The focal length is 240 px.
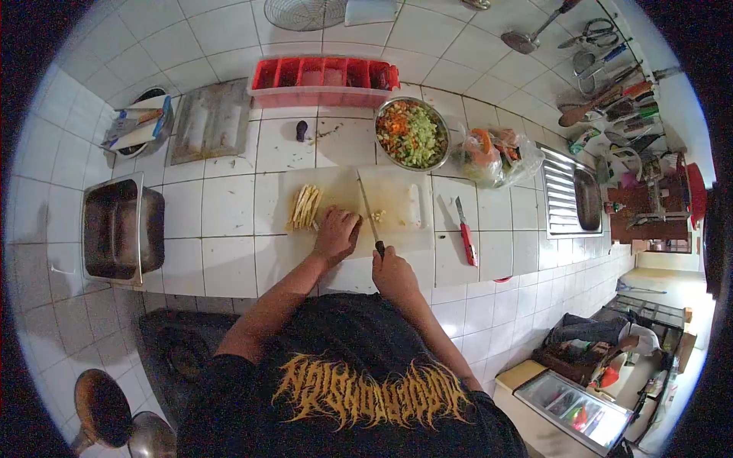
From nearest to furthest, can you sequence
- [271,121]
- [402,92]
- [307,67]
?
[307,67] → [271,121] → [402,92]

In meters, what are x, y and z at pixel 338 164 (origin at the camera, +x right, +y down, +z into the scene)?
(-0.064, -0.193, 0.568)

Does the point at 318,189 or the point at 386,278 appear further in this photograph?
the point at 318,189

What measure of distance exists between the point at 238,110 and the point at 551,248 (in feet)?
3.893

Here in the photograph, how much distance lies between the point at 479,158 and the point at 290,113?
20.35 inches

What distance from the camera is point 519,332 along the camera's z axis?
183.6 centimetres

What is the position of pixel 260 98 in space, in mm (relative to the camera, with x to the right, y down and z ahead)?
(-277, -380, 499)

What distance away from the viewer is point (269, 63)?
43.1 cm

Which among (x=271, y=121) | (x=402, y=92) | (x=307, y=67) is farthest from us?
(x=402, y=92)

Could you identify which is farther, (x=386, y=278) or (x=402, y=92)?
(x=402, y=92)

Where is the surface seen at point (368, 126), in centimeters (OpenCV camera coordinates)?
(1.2, -30.9, 58.3)

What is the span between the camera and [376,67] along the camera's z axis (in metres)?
0.477

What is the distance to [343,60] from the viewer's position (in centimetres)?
46.0

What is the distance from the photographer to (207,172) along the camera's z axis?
49.9 cm

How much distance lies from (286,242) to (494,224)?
0.608 metres

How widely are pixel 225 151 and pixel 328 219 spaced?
13.10 inches

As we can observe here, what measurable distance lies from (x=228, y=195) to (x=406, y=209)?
1.514 feet

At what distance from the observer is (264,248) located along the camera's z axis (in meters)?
0.527

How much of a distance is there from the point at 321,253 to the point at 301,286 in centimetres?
8.9

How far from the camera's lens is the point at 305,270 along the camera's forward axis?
0.473 m

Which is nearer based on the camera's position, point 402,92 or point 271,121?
point 271,121

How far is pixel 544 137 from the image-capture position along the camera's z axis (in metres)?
0.721

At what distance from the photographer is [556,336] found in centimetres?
200.7
